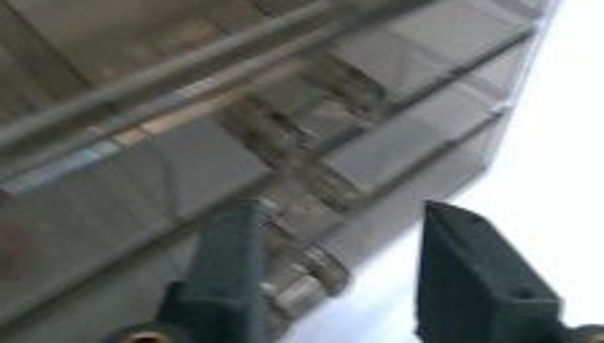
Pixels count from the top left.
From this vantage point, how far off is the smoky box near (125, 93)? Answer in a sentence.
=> Looking through the camera, the smoky box near (125, 93) is about 10.5 cm away.
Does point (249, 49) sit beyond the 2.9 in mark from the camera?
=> yes
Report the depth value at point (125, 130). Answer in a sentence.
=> From where the picture was taken, point (125, 130) is about 10.3 cm away.
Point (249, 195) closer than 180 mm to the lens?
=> yes
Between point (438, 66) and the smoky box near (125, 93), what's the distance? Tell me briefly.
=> Straight-line distance, point (438, 66) to the smoky box near (125, 93): 9.8 cm.
